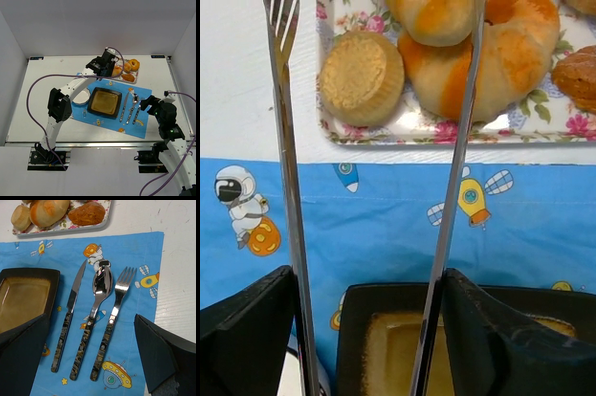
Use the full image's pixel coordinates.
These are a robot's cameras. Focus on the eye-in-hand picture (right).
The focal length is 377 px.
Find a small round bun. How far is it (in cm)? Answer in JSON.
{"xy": [362, 76], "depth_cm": 26.1}
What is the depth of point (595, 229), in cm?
28.0
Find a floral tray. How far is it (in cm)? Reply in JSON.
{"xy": [493, 131], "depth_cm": 28.7}
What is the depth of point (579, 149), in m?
0.281
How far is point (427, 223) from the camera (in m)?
0.298
